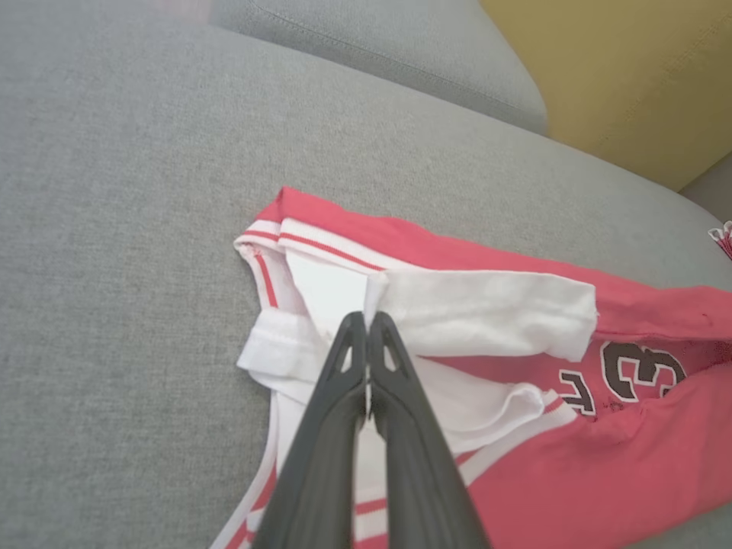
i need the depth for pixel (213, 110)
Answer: I'd say 237 millimeters.
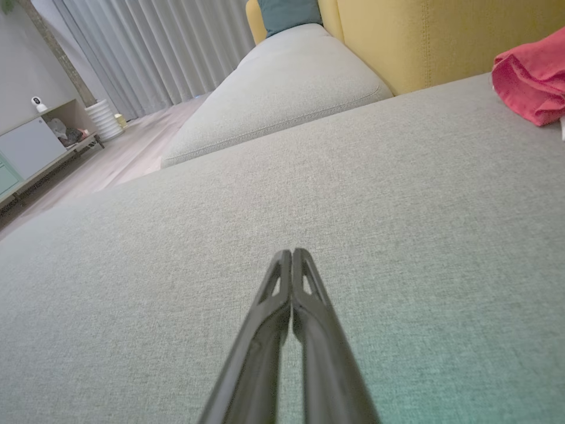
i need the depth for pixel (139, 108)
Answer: I'd say 3838 millimeters.
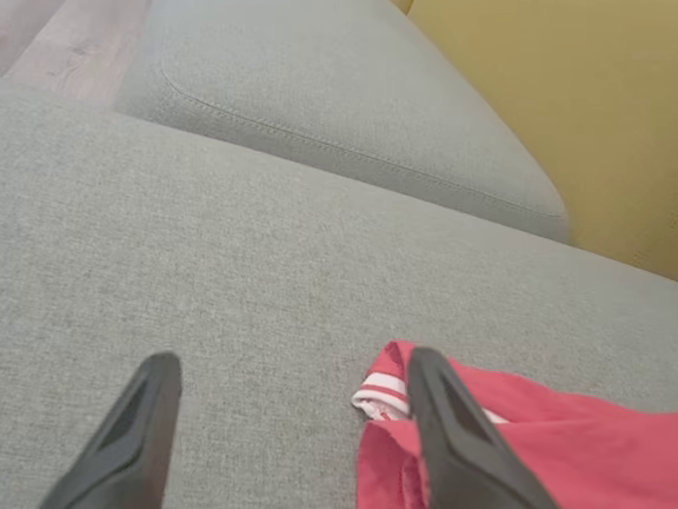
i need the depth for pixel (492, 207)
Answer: I'd say 702 millimeters.
